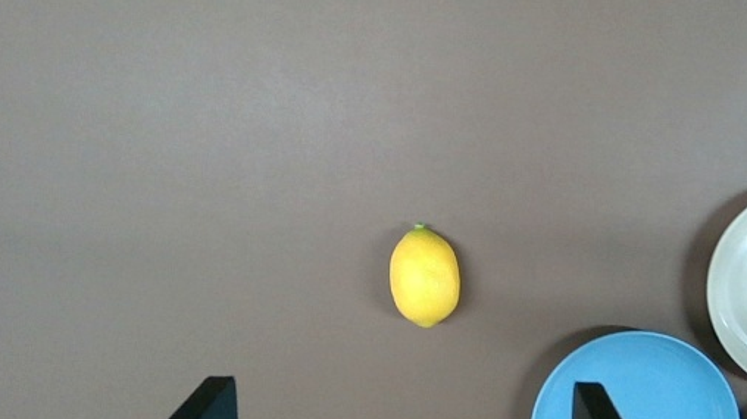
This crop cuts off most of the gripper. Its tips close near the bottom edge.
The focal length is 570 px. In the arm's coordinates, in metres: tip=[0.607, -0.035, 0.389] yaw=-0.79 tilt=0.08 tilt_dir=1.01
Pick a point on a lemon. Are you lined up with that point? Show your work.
Lemon: at (425, 269)
Where the gripper would land: (438, 262)
Gap right in the image ≈ -0.010 m
Gap up in the image ≈ -0.006 m
Image right, in the arm's axes = (cos(yaw), sin(yaw)) = (cos(-0.79), sin(-0.79)) = (0.704, -0.710)
Image up, in the arm's axes = (-sin(yaw), cos(yaw)) = (0.710, 0.704)
Move = gap right · image right + gap up · image up = -0.010 · (0.704, -0.710) + (-0.006) · (0.710, 0.704) = (-0.011, 0.003) m
New position = tip + move = (0.607, -0.035) + (-0.011, 0.003) = (0.596, -0.032) m
Length of the move = √((-0.011)² + 0.003²) = 0.011 m
Lined up (within 0.02 m)? 0.011 < 0.02, so yes
